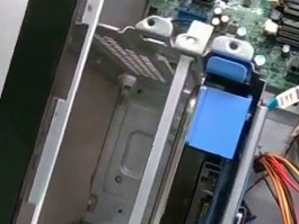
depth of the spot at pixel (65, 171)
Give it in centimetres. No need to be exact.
27 cm
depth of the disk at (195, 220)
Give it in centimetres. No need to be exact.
19 cm
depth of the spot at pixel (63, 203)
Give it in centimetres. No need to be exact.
28 cm
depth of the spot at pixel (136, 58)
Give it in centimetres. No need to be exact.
27 cm
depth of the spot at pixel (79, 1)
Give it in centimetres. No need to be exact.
19 cm
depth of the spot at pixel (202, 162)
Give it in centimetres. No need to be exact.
19 cm
